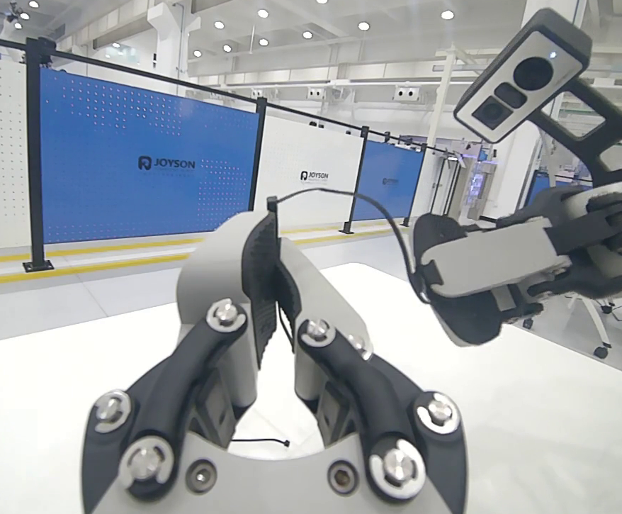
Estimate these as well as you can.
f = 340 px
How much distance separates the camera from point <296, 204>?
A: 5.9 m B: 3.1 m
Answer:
B
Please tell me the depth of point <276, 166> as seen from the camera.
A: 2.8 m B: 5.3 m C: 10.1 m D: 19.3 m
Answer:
A
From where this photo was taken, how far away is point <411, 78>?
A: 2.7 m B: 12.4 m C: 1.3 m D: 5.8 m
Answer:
D
